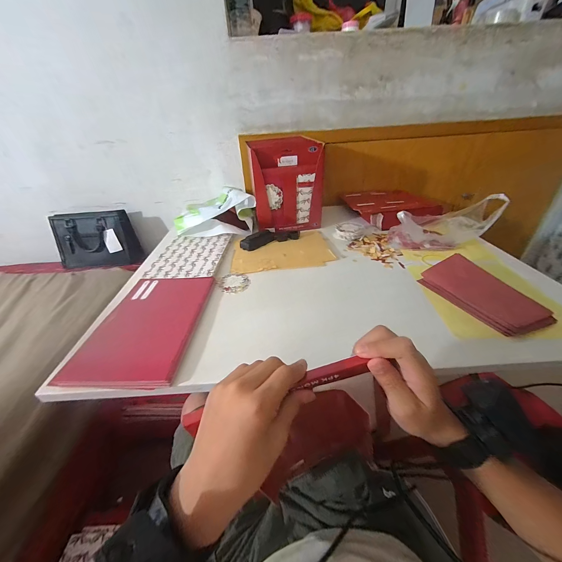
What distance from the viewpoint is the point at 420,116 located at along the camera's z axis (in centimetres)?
84.3

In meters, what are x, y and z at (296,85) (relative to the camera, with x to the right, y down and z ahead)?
(0.049, -0.628, 0.758)

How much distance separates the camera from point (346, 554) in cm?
26.2

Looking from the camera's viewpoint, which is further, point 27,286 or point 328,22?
point 328,22

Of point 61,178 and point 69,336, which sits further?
point 61,178

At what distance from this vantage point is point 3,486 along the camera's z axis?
403 mm

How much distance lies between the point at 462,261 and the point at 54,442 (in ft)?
3.054

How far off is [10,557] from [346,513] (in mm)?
577

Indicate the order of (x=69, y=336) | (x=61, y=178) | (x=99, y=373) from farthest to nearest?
(x=61, y=178), (x=69, y=336), (x=99, y=373)

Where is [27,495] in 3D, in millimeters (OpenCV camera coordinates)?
(-468, 396, 436)

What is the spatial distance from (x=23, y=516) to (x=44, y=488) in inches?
1.73

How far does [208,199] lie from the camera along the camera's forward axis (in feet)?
3.030

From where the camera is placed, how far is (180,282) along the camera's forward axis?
53.9 centimetres

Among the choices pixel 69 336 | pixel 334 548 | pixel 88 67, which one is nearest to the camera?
pixel 334 548

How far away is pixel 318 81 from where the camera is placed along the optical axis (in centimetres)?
75.2

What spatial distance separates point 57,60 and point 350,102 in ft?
2.970

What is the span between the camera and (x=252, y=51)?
2.329 ft

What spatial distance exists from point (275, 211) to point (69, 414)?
0.708 meters

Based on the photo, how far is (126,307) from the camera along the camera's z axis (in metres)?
0.480

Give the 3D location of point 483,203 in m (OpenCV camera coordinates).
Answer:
(0.484, -0.185, 0.565)

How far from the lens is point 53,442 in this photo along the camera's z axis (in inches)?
19.31

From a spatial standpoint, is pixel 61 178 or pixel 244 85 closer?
pixel 244 85

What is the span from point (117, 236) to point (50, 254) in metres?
0.616
